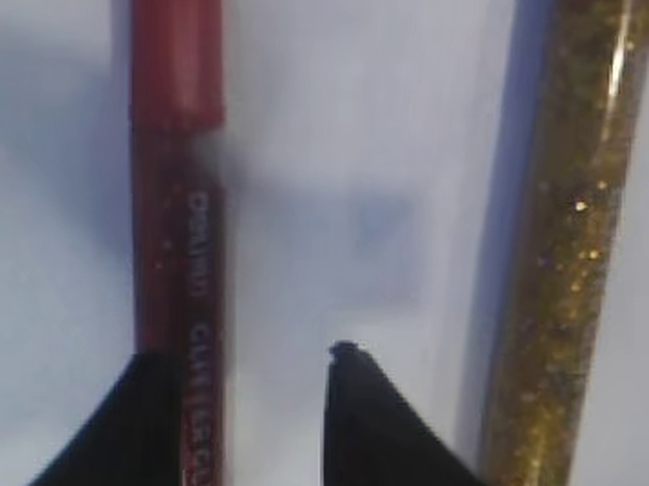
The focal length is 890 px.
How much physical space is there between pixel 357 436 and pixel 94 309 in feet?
0.20

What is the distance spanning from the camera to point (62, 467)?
0.09 metres

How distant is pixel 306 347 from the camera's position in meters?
0.15

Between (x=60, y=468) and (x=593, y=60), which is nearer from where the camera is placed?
(x=60, y=468)

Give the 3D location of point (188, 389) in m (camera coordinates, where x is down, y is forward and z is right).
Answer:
(0.023, 0.138, -0.021)

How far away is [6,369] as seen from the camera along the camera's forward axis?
0.474ft

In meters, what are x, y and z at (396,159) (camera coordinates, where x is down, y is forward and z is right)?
(-0.013, 0.143, 0.011)

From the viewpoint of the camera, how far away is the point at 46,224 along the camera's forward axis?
0.14m

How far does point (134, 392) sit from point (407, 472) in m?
0.03

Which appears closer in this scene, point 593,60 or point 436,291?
point 593,60

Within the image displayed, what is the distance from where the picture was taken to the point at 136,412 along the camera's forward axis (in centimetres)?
9.9

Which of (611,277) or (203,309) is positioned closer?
(203,309)

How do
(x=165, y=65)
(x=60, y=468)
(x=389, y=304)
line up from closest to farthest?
1. (x=60, y=468)
2. (x=165, y=65)
3. (x=389, y=304)

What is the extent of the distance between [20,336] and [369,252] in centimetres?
5.9

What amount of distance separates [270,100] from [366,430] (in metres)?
0.06

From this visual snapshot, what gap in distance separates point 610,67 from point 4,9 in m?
0.09

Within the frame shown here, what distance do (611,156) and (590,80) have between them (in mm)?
12

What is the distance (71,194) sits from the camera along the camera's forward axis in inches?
5.34

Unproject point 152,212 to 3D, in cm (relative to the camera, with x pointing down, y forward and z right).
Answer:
(-0.5, 13.2, -2.6)

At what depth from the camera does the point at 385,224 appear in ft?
0.48

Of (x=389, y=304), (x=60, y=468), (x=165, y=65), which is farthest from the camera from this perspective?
(x=389, y=304)

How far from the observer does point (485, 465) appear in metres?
0.16

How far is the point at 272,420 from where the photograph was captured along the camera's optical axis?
0.16m
